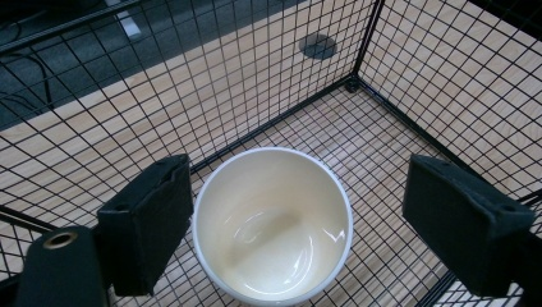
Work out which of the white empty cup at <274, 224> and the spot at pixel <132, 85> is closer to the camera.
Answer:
white empty cup at <274, 224>
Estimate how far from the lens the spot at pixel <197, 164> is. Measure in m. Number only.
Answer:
0.259
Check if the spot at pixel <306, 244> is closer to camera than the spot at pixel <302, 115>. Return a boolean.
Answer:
True
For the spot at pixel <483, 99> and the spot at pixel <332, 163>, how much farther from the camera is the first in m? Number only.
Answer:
0.046
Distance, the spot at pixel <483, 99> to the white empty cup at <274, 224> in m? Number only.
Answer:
0.284
